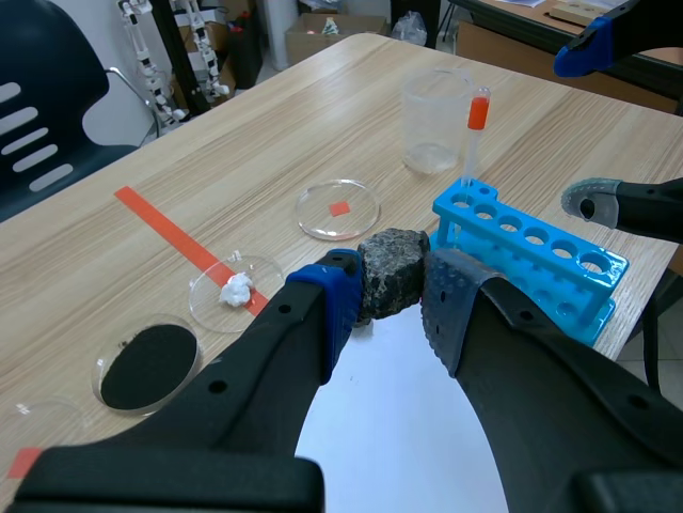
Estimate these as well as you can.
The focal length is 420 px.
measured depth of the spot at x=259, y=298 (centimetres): 39.2
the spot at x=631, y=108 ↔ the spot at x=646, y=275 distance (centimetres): 29.9
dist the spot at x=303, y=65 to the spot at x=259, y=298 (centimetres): 47.9
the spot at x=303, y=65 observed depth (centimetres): 70.1
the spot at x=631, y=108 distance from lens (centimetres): 55.4
